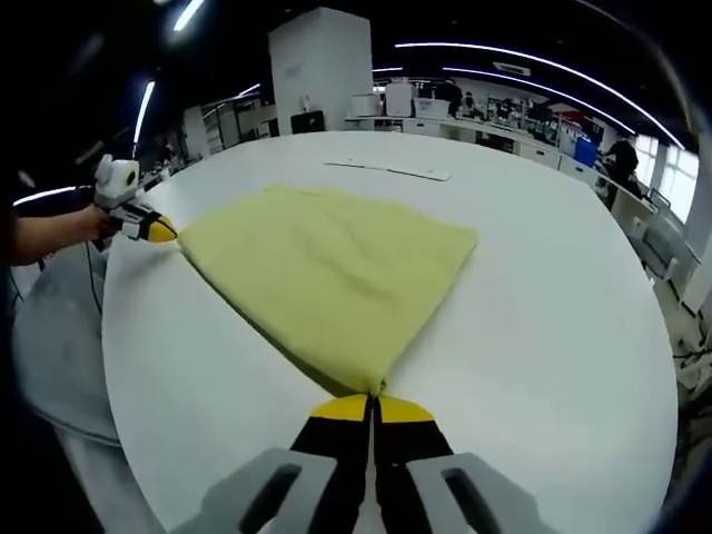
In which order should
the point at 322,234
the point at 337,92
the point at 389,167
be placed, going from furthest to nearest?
the point at 337,92
the point at 389,167
the point at 322,234

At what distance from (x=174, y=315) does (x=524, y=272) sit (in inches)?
14.00

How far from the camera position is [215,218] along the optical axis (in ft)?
0.999

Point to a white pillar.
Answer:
(323, 67)

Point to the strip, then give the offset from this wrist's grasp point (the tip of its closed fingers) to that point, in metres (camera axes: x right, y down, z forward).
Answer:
(389, 169), offset (0.034, -0.293, 0.306)

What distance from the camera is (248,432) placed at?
4.22 inches

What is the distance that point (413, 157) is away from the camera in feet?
1.712

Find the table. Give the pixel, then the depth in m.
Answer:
(556, 300), 0.169 m

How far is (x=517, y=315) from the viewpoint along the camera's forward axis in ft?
0.532

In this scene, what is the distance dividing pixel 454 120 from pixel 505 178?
2.172m

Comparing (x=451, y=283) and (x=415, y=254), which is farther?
(x=415, y=254)

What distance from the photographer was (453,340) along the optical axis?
0.151 m

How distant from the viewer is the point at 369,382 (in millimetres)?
124

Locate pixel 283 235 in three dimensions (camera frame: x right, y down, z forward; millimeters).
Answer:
(-94, -58, 247)

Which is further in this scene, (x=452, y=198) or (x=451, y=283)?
(x=452, y=198)

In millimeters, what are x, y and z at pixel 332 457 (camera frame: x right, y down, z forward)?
(-11, 54, 60)

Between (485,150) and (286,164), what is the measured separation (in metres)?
0.680

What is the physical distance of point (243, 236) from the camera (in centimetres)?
25.8

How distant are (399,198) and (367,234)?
0.416ft

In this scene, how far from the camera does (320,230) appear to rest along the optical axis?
0.243m

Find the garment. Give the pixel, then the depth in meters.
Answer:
(328, 273), 0.192 meters
